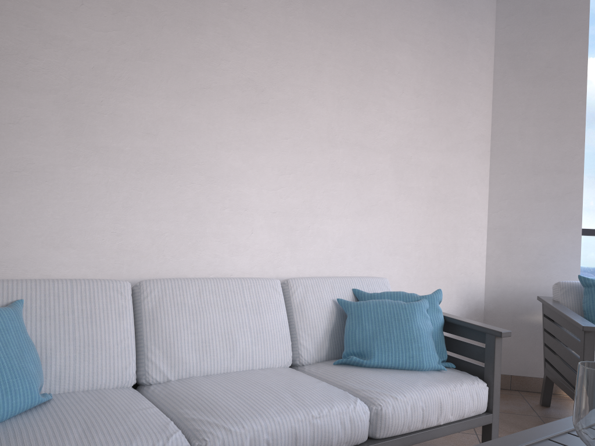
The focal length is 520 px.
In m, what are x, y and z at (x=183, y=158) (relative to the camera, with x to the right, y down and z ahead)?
(-0.50, -0.28, 2.25)

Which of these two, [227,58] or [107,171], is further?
[227,58]

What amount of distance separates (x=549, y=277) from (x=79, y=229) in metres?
2.88

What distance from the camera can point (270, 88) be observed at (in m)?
2.50

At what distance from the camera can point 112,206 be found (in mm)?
2082

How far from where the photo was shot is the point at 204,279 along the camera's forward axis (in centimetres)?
212

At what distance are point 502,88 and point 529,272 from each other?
49.0 inches

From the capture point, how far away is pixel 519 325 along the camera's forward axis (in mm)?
3415

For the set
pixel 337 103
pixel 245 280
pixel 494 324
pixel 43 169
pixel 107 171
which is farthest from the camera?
pixel 494 324

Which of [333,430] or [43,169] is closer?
[333,430]

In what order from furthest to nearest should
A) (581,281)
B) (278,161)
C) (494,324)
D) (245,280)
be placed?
(494,324), (581,281), (278,161), (245,280)

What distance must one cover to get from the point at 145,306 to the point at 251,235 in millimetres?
669

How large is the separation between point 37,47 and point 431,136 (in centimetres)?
217

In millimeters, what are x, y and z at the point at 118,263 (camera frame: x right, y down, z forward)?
(-730, 167, 2097)

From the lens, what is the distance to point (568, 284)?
10.1 feet

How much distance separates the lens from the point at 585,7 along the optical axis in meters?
3.40

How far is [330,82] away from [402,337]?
4.45 feet

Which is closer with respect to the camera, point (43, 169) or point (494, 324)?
point (43, 169)

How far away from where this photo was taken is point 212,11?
7.62 ft

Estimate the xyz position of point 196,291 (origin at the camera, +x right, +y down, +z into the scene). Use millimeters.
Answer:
(-404, 274, 2066)

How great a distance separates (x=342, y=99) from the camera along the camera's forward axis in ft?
9.03

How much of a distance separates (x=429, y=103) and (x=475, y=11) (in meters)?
0.79

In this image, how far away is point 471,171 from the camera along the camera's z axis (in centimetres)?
337
